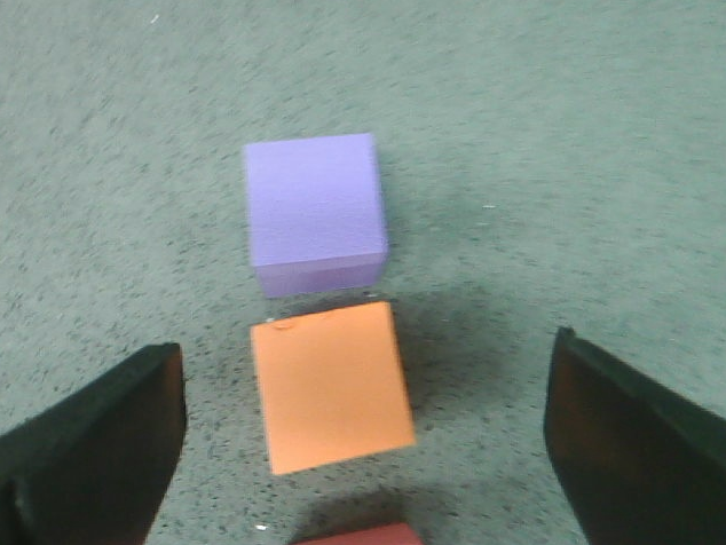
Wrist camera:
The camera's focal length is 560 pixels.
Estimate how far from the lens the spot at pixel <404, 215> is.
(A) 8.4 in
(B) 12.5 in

B

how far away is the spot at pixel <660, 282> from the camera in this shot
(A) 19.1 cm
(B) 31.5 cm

B

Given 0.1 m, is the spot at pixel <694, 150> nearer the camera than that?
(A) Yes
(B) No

B

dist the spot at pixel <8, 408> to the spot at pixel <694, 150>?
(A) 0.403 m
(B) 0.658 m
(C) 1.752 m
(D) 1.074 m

A

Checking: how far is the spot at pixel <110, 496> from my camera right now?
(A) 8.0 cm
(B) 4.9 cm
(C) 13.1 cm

A

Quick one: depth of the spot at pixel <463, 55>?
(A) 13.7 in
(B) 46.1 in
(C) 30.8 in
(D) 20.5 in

A

